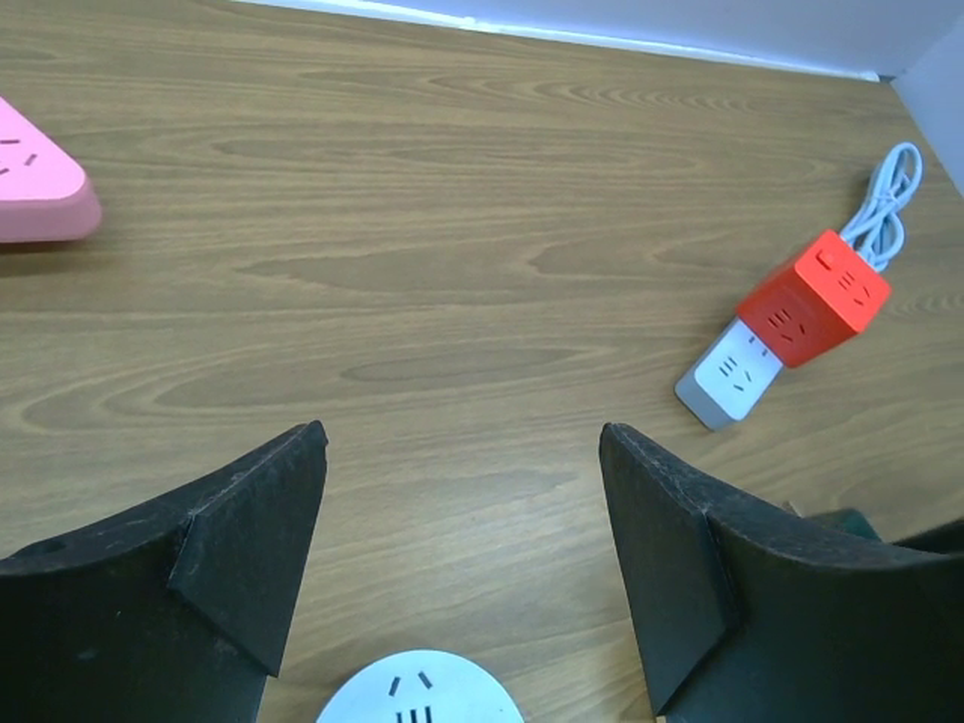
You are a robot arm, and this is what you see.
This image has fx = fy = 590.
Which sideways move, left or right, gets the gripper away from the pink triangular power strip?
right

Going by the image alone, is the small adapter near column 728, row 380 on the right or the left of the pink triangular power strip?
right

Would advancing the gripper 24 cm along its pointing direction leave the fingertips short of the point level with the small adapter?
No.

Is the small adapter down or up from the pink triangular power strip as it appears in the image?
down

